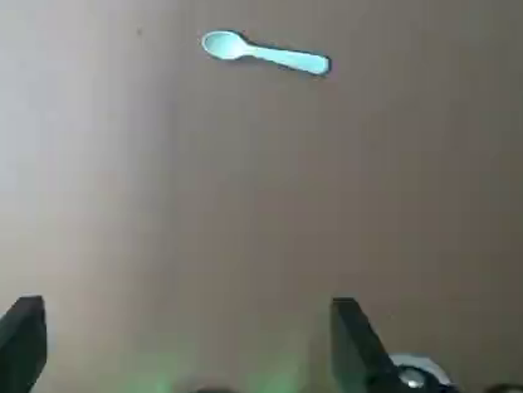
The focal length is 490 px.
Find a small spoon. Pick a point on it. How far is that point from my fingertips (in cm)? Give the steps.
Where the fingertips would meet: pixel (192, 304), depth ~ 15.6 cm
Small spoon: pixel (265, 53), depth ~ 60.1 cm
Forward = object depth - fingertip depth = 60.1 - 15.6 = 44.5 cm
Right of the fingertips ~ 6.6 cm
Down from the fingertips ~ -15.3 cm
Distance = sqrt(forward**2 + right**2 + down**2) = sqrt(44.5**2 + 6.6**2 + (-15.3)**2) = 47.5 cm
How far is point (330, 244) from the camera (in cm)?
65.6
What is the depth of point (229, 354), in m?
0.69
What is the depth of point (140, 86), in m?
0.61
